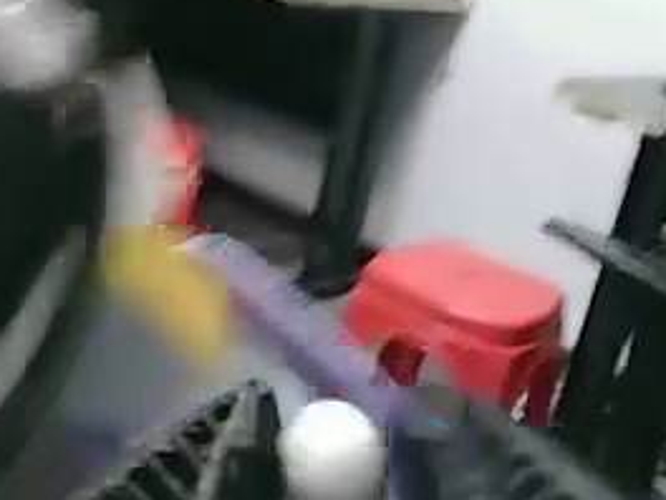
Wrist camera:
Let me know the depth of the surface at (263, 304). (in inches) 6.9 in
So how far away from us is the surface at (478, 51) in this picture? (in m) 2.210 m
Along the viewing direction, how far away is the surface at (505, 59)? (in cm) 216.8 cm
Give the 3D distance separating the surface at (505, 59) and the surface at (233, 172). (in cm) 69.8 cm
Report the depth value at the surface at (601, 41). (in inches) 80.0 in
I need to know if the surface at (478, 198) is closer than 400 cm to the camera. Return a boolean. True
